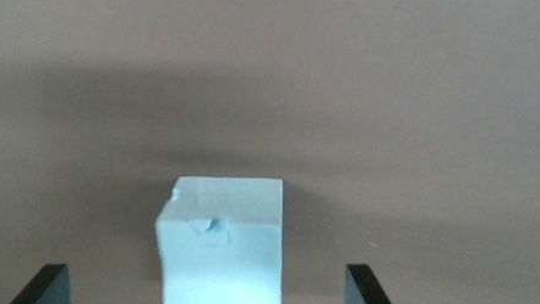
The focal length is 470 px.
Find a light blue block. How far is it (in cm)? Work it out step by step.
Position in the image: (219, 225)
Edges: (160, 253), (280, 254)
Size in pixels = √((280 − 160)² + (254 − 253)²) = 120 px
True size ≈ 5.7 cm
Depth = focal length × true size ÷ size in pixels = 470 × 5.7 ÷ 120 = 22.3 cm
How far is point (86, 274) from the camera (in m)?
0.309
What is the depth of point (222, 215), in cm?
23.0
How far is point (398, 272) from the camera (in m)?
0.290
